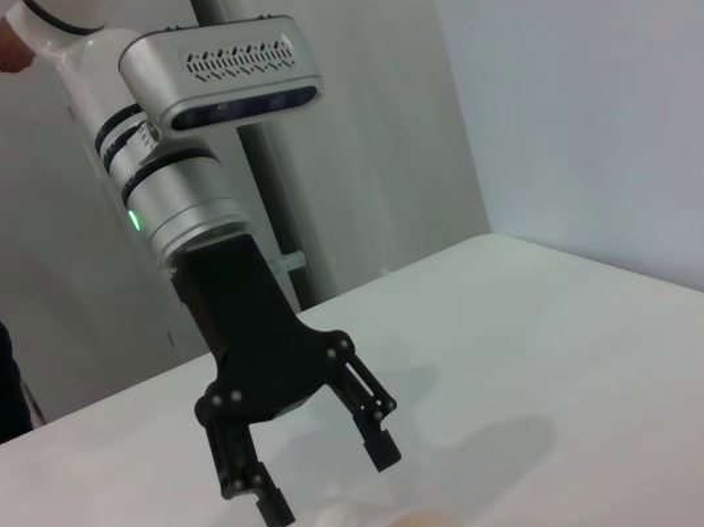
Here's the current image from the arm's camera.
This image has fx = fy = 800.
Along the camera's viewing axis, the spot at pixel [686, 215] is 25.6 inches out.
The camera sees the spot at pixel [629, 245] at a depth of 28.5 inches.
In the depth comparison of the spot at pixel [446, 95] and the spot at pixel [327, 282], the closer one is the spot at pixel [446, 95].
